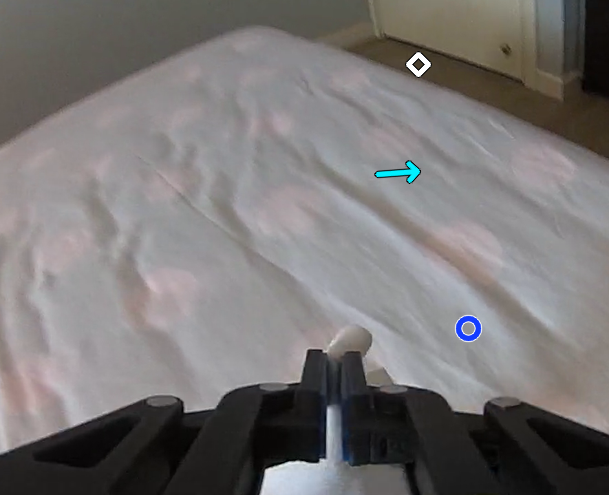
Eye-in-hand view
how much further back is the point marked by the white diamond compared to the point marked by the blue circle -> The depth of the point marked by the white diamond exceeds that of the point marked by the blue circle by 148 cm.
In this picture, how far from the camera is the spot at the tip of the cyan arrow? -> The spot at the tip of the cyan arrow lies at roughly 52 cm from the camera.
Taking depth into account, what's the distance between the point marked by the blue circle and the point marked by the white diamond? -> The vector from the point marked by the blue circle to the point marked by the white diamond has a length of 169 cm.
